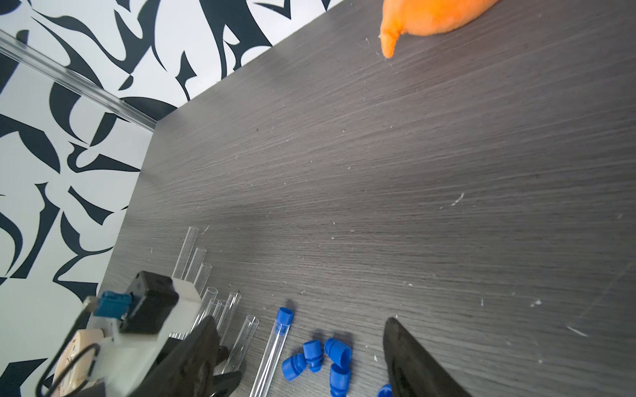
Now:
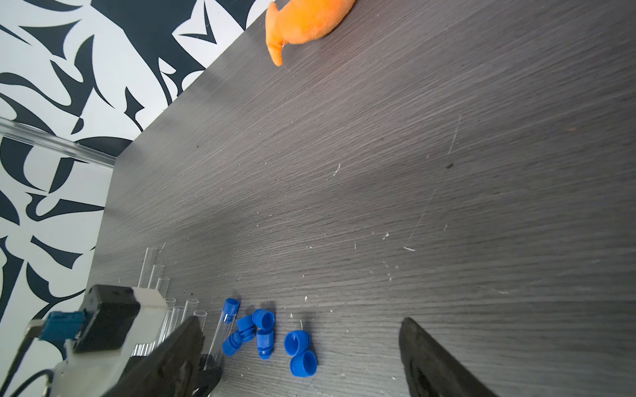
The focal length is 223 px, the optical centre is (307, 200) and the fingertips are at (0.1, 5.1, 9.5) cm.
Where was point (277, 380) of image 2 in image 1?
out of view
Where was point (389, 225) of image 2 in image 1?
[542, 291]
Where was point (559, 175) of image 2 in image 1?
out of view
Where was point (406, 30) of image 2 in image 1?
[591, 40]
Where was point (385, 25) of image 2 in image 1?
[553, 28]
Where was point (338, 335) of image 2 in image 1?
out of view
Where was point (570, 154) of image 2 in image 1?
out of view
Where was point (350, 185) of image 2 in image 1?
[479, 223]
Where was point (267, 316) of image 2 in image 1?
[346, 352]
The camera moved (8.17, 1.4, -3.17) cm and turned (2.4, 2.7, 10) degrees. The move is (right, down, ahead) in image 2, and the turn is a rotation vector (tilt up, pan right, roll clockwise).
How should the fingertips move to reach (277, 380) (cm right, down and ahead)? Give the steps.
In image 1: out of view, so can't triangulate
Depth by eye ≈ 20.1 cm
Right of the camera ≈ -2.7 cm
Down from the camera ≈ 15.2 cm
From the fingertips = (right, down, depth) − fingertips = (-2.7, 15.2, 20.1) − (0.1, 5.1, 9.5) = (-2.8, 10.1, 10.6) cm
Between the fingers? no
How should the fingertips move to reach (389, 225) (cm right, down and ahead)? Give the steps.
In image 1: (542, 291)
Lens distortion: small
Corrected for the turn = (542, 291) rotated by (-2.4, -2.7, -10) degrees = (536, 257)
Shift in x = 536 − 389 = 147 px
Pixels from centre = 536 − 307 = 229 px
Depth = (focal length × move right − pixels from centre × move ahead) ÷ shift = (223 × 8.17 − 229 × (-3.17)) ÷ 147 = (1821.91 − (-725.93)) ÷ 147 = 2547.84 ÷ 147 = 17.3 cm
Right of the camera = (x − centre x) × depth ÷ focal length = (389 − 307) × 17.3 ÷ 223 = 6.4 cm
Down from the camera = (y − centre y) × depth ÷ focal length = (225 − 200) × 17.3 ÷ 223 = 1.9 cm
From the fingertips = (right, down, depth) − fingertips = (6.4, 1.9, 17.3) − (0.1, 5.1, 9.5) = (6.3, -3.2, 7.8) cm
Between the fingers? no
